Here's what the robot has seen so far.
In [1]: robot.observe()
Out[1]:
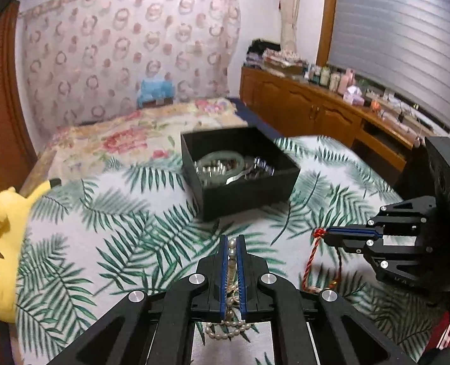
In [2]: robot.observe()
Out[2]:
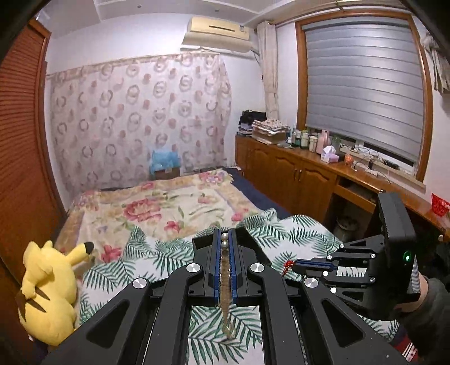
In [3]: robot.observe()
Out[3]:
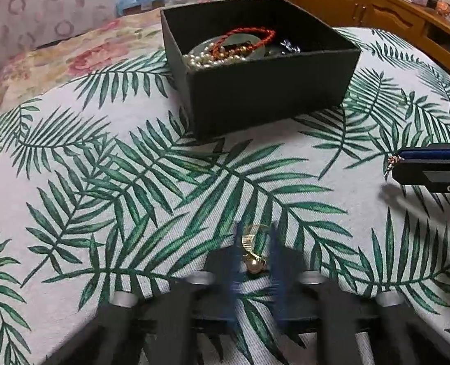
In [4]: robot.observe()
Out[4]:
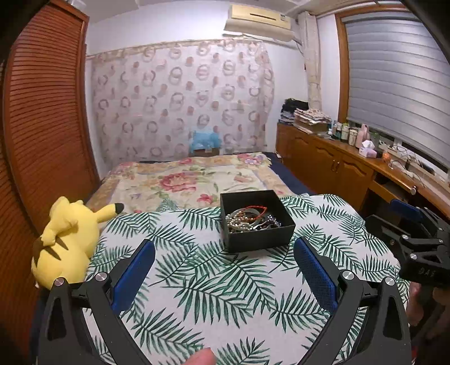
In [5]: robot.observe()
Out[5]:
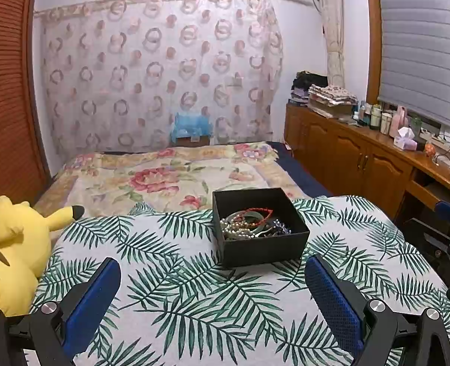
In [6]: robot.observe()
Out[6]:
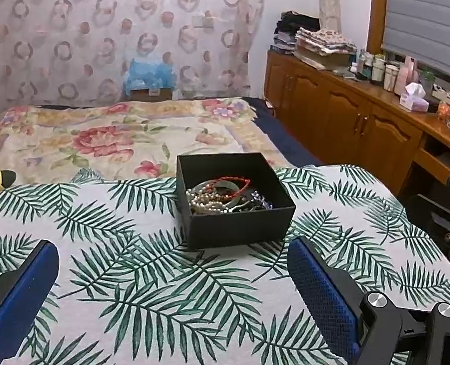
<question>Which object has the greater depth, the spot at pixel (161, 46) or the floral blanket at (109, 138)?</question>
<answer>the spot at pixel (161, 46)</answer>
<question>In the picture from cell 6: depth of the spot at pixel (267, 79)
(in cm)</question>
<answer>approx. 233.0 centimeters</answer>
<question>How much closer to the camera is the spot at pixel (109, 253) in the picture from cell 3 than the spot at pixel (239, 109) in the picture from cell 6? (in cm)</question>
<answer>138.6 centimeters</answer>
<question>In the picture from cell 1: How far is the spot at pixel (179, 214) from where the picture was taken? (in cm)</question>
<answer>approx. 23.9 centimeters</answer>
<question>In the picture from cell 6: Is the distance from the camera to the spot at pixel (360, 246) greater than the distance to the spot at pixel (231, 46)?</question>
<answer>no</answer>
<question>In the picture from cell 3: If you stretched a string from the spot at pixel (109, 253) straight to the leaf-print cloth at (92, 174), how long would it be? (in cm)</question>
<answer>approx. 6.0 centimeters</answer>
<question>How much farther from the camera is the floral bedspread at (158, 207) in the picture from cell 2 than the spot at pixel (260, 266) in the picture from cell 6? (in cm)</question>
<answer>75.6 centimeters</answer>
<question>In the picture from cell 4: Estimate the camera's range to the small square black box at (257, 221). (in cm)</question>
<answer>approx. 34.8 centimeters</answer>
